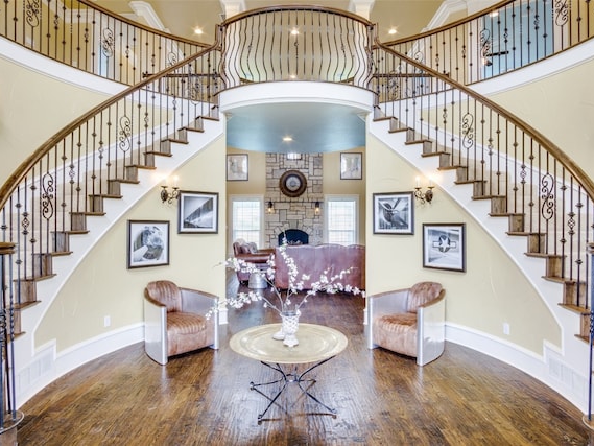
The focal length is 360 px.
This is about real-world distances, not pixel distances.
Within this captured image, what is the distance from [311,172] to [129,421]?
33.4 feet

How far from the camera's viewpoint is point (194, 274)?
516 cm

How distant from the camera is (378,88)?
5.39m

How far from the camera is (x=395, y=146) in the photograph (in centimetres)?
501

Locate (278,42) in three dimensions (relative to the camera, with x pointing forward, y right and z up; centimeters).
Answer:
(901, -47, 451)

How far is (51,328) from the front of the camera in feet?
11.8

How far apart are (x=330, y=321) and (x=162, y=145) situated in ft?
11.6

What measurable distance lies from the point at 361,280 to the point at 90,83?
5919 mm

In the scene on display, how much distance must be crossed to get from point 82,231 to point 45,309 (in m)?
0.81

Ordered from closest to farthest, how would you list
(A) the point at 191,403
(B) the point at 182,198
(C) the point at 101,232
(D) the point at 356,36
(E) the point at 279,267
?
1. (A) the point at 191,403
2. (C) the point at 101,232
3. (B) the point at 182,198
4. (D) the point at 356,36
5. (E) the point at 279,267

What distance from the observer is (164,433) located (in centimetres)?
268

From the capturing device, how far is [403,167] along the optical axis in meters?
5.04

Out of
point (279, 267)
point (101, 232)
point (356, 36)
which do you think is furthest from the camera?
point (279, 267)

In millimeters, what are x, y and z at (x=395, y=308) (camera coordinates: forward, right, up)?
(4697, 1280, -1117)

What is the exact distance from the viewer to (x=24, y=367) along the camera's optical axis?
3116mm

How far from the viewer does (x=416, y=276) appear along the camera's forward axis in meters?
5.02

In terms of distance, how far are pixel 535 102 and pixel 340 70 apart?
6.47 metres

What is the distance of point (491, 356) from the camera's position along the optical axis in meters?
4.17

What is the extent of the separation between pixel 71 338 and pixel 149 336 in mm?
780

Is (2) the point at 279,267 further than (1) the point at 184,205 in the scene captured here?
Yes

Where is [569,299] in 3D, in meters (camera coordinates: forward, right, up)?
(3.07, 2.32, -0.65)

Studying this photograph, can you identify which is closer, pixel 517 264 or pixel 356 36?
pixel 517 264

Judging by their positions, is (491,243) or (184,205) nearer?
(491,243)
